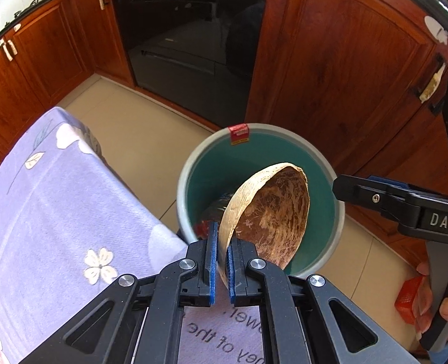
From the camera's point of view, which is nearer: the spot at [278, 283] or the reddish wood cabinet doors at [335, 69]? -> spot at [278, 283]
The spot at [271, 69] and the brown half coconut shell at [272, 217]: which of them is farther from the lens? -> spot at [271, 69]
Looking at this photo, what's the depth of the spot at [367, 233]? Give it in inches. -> 25.6
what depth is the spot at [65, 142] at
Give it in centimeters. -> 20.0
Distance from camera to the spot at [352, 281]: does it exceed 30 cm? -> Yes
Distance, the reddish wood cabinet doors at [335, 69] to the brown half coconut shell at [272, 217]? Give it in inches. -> 13.3
